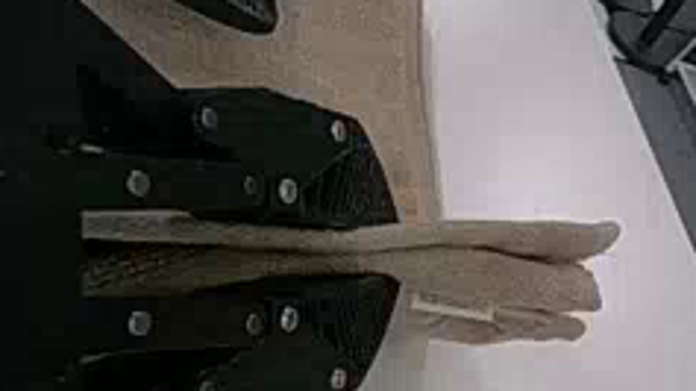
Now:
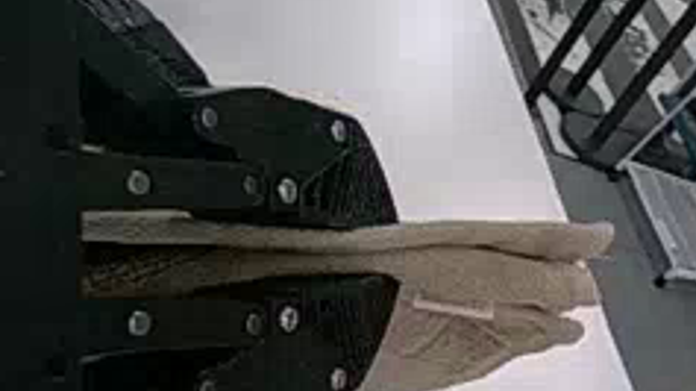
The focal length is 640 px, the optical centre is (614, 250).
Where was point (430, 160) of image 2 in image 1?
[485, 38]
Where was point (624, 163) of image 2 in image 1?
[674, 64]
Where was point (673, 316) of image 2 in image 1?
out of view
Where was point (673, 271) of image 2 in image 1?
out of view
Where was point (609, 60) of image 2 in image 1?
out of view
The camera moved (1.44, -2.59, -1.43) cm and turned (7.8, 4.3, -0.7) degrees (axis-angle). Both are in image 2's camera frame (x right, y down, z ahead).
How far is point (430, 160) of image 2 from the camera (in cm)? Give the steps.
Match in image 1: (485, 38)
Lens distortion: small
With the camera's turn undone = (485, 38) rotated by (-7.8, -4.3, 0.7) degrees = (442, 126)
Parallax in y = 126 − 160 = -34 px
Pixels from centre = 126 − 250 = -124 px
Depth = (focal length × move down − pixels from centre × move ahead) / parallax = (640 × (-2.59) − (-124) × (-1.43)) / (-34) = (-1657.6 − 177.32) / (-34) = -1834.92 / (-34) = 54.0 cm
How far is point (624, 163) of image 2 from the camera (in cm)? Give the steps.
Match in image 1: (674, 64)
Lens distortion: small
With the camera's turn undone = (674, 64) rotated by (-7.8, -4.3, 0.7) degrees = (626, 156)
Parallax in y = 156 − 163 = -7 px, too small to triangulate
Depth by eye ≈ 244.9 cm
